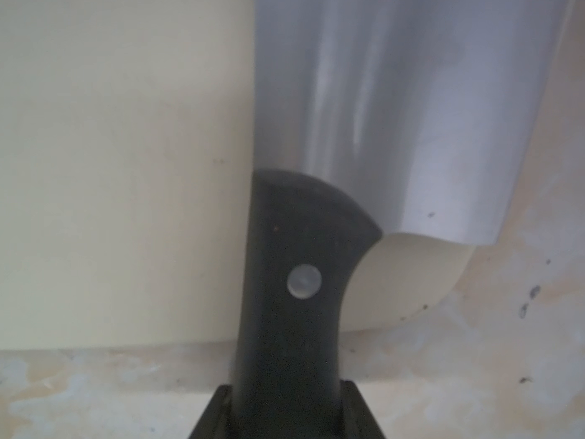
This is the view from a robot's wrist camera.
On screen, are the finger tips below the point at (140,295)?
Yes
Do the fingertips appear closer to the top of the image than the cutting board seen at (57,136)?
No
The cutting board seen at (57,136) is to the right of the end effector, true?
No
